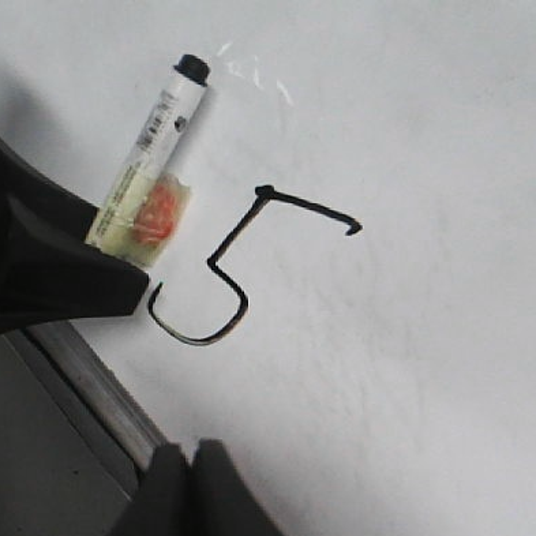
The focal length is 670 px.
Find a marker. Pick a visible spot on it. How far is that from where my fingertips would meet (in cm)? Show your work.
Where the fingertips would meet: at (198, 494), depth ≈ 11.7 cm
Marker: at (167, 123), depth ≈ 29.0 cm
Forward = object depth − fingertip depth = 29.0 − 11.7 = 17.3 cm
Right of the fingertips ≈ -1.3 cm
Down from the fingertips ≈ -11.4 cm
Straight-line distance = √(forward² + right² + down²) = √(17.3² + (-1.3)² + (-11.4)²) = 20.8 cm
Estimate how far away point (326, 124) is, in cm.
26.2
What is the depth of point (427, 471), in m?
0.247
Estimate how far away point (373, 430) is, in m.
0.258
